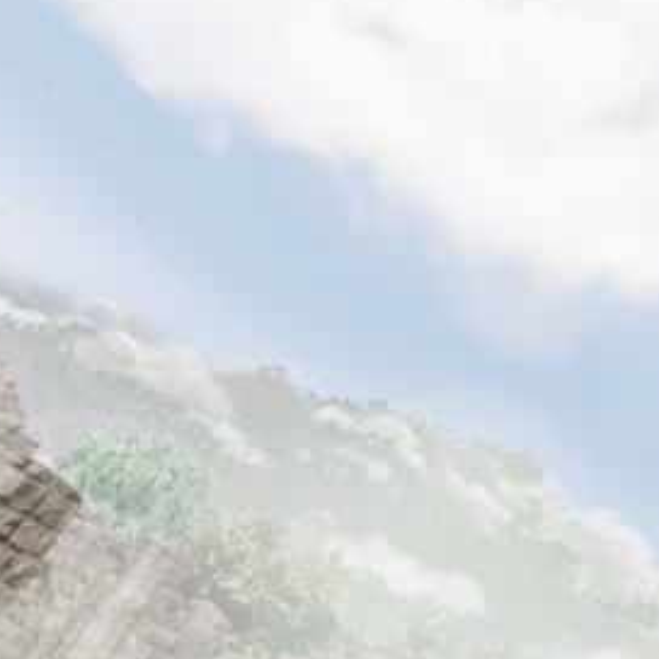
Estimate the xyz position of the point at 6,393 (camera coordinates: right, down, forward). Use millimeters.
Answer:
(-11624, 2646, 32942)

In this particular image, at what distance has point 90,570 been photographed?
23.2 m

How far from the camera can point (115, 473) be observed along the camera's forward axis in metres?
39.6

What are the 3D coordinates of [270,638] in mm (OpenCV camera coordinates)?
(-1926, 11916, 30235)

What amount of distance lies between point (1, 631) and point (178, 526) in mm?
16466

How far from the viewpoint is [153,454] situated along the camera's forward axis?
4111cm

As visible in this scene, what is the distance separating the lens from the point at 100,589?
22.6 meters

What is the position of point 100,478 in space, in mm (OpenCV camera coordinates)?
(-9948, 7128, 38977)

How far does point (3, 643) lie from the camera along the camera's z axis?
22940 mm

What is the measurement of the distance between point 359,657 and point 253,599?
5956 mm

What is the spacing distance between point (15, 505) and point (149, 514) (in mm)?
33469

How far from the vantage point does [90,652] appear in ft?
70.6

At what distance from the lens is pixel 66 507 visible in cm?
906

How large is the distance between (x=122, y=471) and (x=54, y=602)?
17.1 m

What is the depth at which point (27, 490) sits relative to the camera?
8.49 m

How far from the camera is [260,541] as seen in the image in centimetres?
3343
